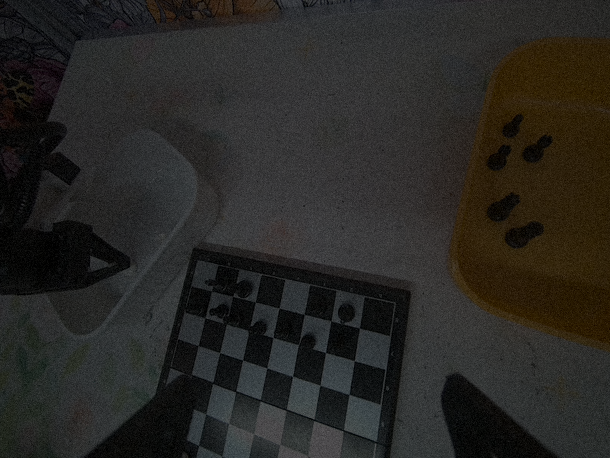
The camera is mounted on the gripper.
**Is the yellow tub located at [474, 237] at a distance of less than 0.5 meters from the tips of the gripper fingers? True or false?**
True.

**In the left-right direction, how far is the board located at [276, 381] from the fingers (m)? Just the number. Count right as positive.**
-0.044

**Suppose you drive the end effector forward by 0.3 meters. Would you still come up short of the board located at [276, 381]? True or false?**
False.

